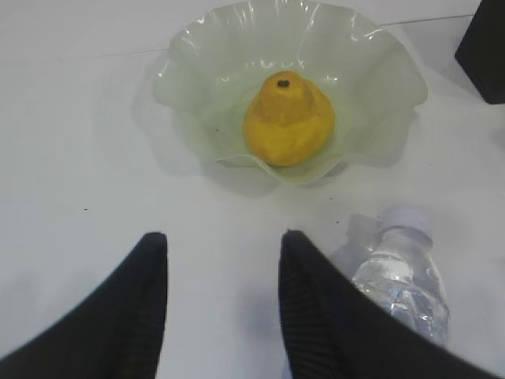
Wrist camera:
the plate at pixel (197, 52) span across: 21.0 cm
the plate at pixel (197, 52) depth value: 41.4 cm
